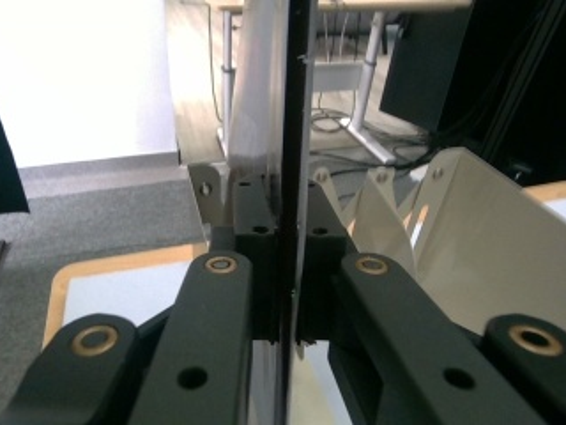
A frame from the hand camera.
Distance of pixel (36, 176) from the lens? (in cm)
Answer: 156.5
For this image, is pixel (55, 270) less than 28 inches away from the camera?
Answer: No.
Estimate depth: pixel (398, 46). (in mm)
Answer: 1958
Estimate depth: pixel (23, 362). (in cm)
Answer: 95.3
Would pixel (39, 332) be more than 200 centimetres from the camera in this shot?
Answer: No.
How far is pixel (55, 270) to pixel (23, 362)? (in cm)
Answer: 33.9
